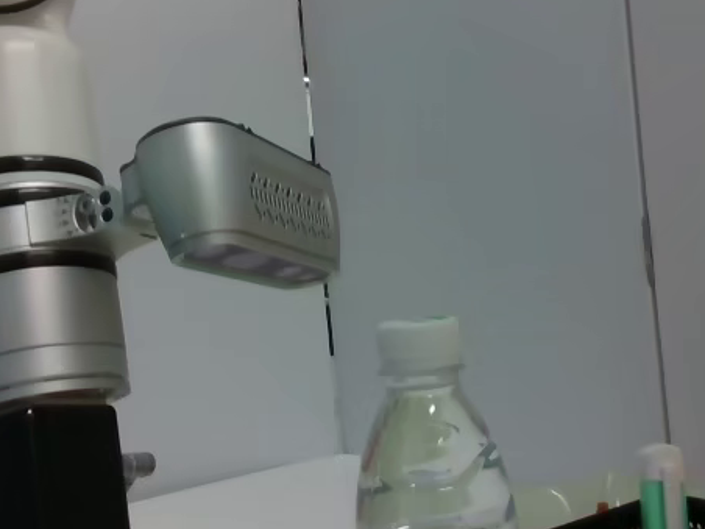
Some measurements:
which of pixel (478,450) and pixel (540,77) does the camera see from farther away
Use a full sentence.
Of pixel (478,450) and pixel (540,77), the more remote from the camera is pixel (540,77).
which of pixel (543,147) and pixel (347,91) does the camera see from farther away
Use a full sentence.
Of pixel (543,147) and pixel (347,91), the more remote from the camera is pixel (347,91).
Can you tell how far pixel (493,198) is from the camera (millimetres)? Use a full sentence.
As far as I can tell, pixel (493,198) is 761 millimetres from the camera.
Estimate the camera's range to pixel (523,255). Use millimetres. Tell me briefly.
From the lens, pixel (523,255) is about 741 millimetres away.
